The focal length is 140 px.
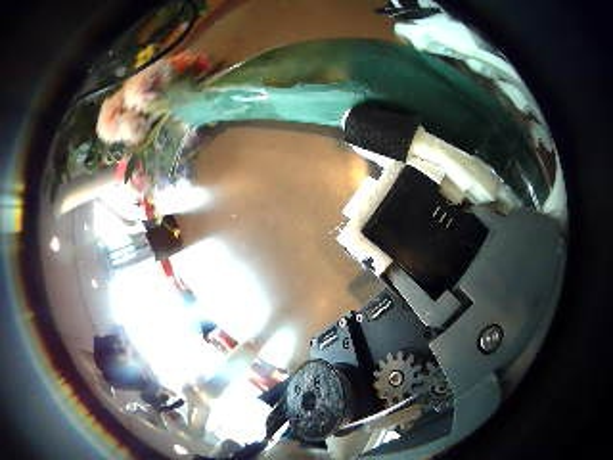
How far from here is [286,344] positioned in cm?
19.8

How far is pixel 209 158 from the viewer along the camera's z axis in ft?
0.52

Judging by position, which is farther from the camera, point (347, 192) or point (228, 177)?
point (228, 177)

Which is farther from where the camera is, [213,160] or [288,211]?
[213,160]

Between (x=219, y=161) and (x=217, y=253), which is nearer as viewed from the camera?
(x=219, y=161)

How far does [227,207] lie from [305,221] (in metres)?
0.11

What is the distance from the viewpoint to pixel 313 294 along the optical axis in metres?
0.13

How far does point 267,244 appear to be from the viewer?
14.5cm

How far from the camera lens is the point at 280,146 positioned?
10.7 cm

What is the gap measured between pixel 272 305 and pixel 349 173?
0.18m

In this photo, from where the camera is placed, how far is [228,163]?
0.466 ft

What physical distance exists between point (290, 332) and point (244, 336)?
0.22 metres

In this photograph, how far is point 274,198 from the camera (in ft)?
0.41

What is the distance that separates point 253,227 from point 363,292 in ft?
0.40

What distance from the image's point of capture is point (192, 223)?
9.43 inches

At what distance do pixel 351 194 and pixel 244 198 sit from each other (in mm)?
107

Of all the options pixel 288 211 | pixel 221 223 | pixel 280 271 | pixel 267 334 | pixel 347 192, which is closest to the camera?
pixel 347 192

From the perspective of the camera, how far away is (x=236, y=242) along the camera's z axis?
17.3 cm

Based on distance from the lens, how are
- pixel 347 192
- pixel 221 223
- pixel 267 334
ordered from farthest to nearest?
pixel 267 334
pixel 221 223
pixel 347 192

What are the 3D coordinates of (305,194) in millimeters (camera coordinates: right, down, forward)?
(3, -24, 108)

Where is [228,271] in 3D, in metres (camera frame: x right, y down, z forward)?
(-0.116, 0.072, 0.209)

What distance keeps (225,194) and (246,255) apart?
3.12 inches

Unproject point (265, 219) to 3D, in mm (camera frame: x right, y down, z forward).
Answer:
(-35, -7, 136)
